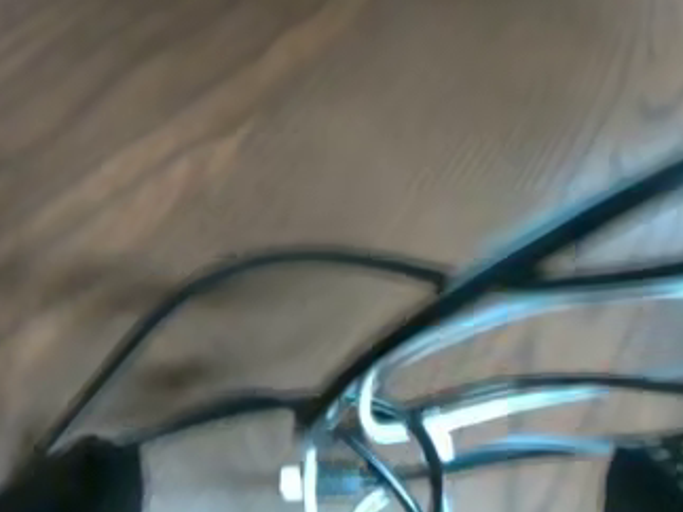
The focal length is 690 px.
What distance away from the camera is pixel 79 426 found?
247 millimetres

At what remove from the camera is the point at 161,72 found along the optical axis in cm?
29.2

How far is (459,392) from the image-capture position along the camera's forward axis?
332mm

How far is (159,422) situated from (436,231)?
0.546 ft

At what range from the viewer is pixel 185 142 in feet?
0.95

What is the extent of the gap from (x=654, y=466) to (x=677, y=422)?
39.0 cm

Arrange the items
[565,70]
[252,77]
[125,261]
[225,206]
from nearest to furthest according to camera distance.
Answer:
[125,261] < [225,206] < [252,77] < [565,70]

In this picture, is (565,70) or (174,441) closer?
(174,441)

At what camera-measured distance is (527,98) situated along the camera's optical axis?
0.42 meters

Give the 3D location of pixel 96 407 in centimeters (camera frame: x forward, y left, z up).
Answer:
(25.1, 8.7, -5.4)

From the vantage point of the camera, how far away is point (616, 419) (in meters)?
0.40

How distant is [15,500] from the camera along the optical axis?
0.07 meters

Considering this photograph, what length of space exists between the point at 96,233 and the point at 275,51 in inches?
4.89

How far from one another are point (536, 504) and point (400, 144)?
0.646ft

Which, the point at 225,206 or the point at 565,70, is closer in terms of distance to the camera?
the point at 225,206

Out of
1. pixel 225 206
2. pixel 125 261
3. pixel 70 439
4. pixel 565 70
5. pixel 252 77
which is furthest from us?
pixel 565 70

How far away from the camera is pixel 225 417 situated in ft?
0.90

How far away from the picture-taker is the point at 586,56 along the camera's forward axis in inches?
18.18

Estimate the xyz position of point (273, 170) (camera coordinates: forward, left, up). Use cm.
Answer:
(31.0, 3.0, 3.9)

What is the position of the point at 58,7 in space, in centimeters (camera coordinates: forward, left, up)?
(27.4, 11.2, 9.9)

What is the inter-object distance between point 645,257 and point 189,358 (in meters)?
0.32

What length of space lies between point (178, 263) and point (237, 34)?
4.43 inches

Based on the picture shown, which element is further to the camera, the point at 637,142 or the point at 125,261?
the point at 637,142
